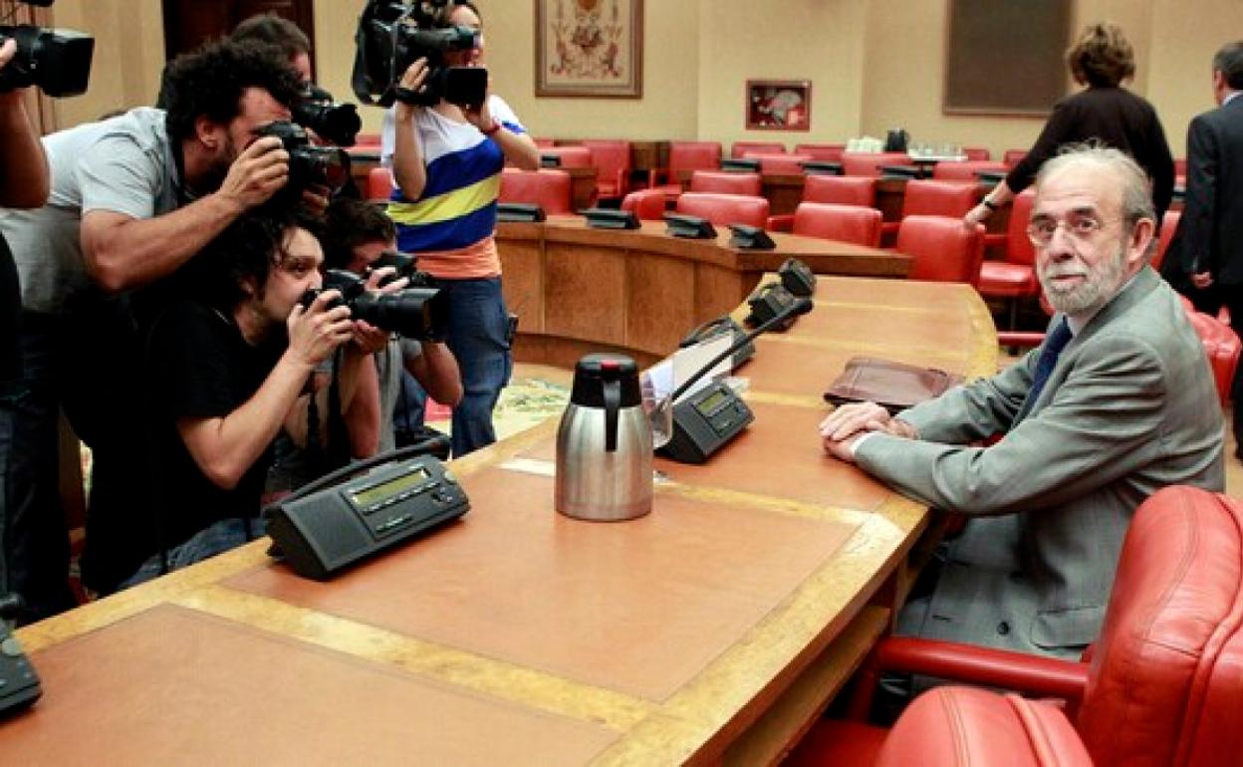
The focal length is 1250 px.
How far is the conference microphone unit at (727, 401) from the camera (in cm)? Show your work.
Edges: (661, 437), (813, 304)
Actual size across the view ≈ 33.2 cm
Size in the image = √((813 − 661)² + (437 − 304)²) = 202 px
Distance from the camera = focal length × actual size / size in the image = 1250 × 33.2 / 202 = 205.4 cm
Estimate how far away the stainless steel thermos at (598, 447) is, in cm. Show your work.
Edges: (605, 353), (601, 521)
Actual size across the view ≈ 22.6 cm
Size in the image = √((605 − 601)² + (521 − 353)²) = 168 px
Distance from the camera = focal length × actual size / size in the image = 1250 × 22.6 / 168 = 168.2 cm
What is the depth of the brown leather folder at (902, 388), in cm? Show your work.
Edges: (841, 370), (962, 382)
Actual size across the view ≈ 23.5 cm
Size in the image = √((962 − 841)² + (382 − 370)²) = 122 px
Distance from the camera = focal length × actual size / size in the image = 1250 × 23.5 / 122 = 240.8 cm
